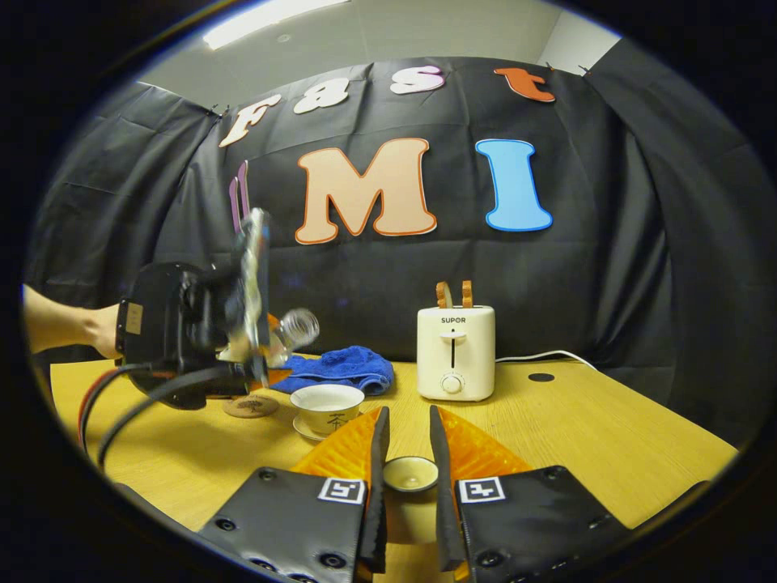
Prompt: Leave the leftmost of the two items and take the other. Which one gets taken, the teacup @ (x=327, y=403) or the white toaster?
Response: the white toaster

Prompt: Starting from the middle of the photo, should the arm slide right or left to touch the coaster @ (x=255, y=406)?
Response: left

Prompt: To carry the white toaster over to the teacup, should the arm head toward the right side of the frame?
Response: no

